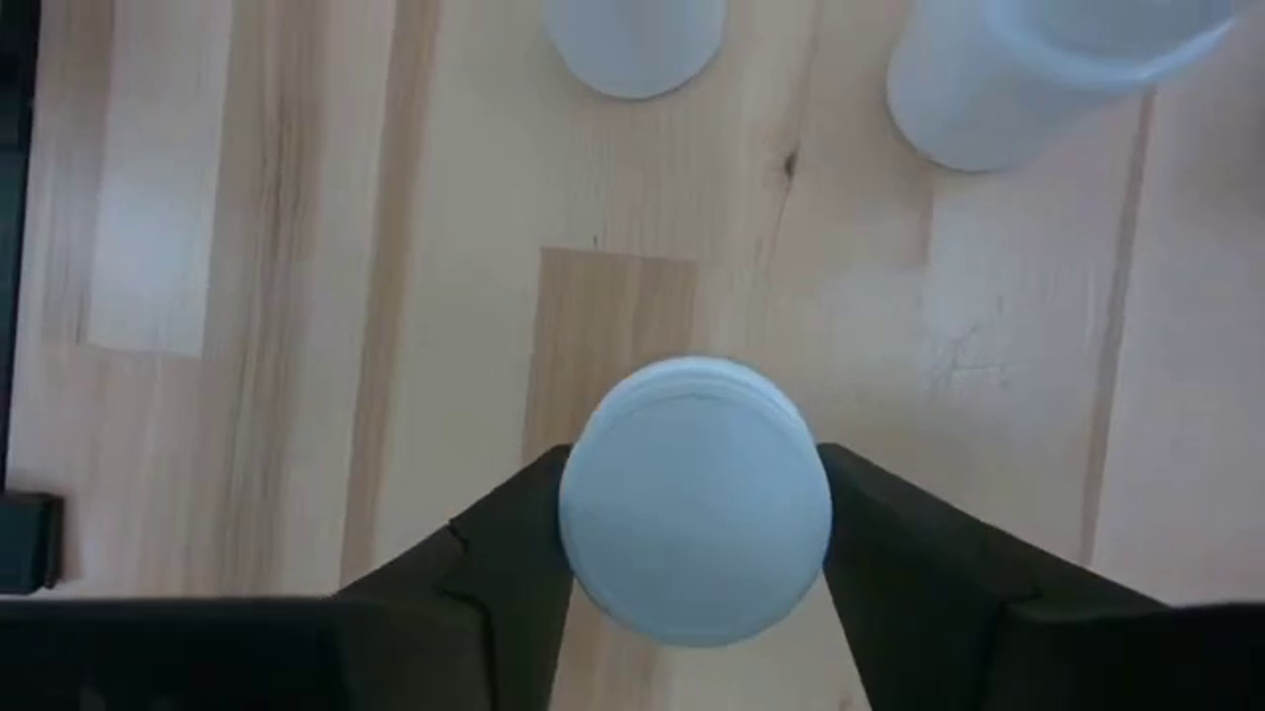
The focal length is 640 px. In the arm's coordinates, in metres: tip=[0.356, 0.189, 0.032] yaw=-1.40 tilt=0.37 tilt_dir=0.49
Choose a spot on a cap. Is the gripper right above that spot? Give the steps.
Cap: at (595, 518)
Spot straight below the gripper: (696, 469)
Error right in the picture ≈ -0.013 m
Error up in the picture ≈ -0.002 m
Picture right, in the arm's axes = (cos(yaw), sin(yaw)) = (cos(-1.40), sin(-1.40)) = (0.170, -0.985)
Picture up, in the arm's axes = (-sin(yaw), cos(yaw)) = (0.985, 0.170)
Move = error right * picture right + error up * picture up = -0.013 * (0.170, -0.985) + (-0.002) * (0.985, 0.170) = (-0.004, 0.012) m
Target = tip + move = (0.356, 0.189) + (-0.004, 0.012) = (0.352, 0.201) m
Length of the move = sqrt((-0.004)^2 + 0.012^2) = 0.013 m
Lined up (within 0.02 m)? 0.013 < 0.02, so yes
